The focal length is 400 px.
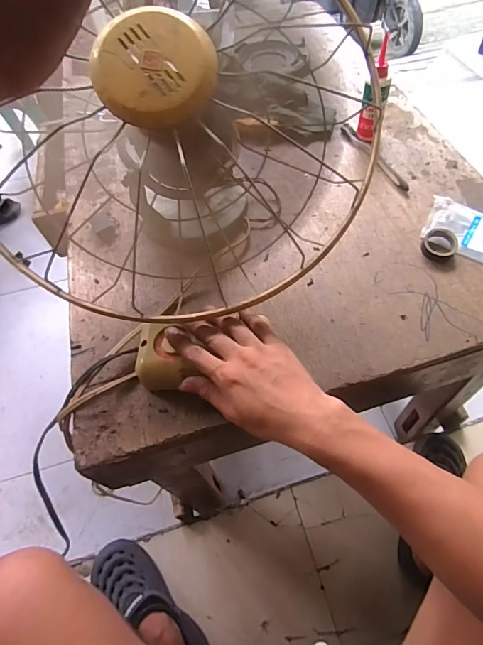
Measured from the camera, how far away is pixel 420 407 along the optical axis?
86.4cm

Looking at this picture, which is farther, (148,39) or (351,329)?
(351,329)

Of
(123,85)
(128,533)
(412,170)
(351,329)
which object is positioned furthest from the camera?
(128,533)

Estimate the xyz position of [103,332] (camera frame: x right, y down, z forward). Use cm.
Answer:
(-17.3, 1.0, 52.0)

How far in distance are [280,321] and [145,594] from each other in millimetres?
550

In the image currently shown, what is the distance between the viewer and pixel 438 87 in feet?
6.254

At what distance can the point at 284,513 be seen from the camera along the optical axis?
2.818 feet

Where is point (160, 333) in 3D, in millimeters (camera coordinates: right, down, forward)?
(-89, 10, 459)

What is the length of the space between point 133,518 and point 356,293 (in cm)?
84.0

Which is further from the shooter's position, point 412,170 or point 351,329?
point 412,170

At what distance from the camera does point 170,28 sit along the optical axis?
1.091 ft

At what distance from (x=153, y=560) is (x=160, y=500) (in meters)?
0.215

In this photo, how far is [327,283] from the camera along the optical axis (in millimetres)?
526

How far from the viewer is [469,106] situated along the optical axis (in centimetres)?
176.4

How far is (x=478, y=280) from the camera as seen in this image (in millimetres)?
509

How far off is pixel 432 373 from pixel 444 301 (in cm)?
9.3

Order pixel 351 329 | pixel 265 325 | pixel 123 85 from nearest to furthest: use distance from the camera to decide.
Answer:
pixel 123 85 < pixel 265 325 < pixel 351 329

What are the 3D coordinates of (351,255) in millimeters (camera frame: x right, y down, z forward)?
(154, -95, 546)

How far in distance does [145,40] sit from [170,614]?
83.6 cm

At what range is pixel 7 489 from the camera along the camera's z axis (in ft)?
3.664

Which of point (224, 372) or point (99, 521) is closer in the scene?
point (224, 372)

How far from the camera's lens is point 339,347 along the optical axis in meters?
0.480

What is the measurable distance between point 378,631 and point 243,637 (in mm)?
237
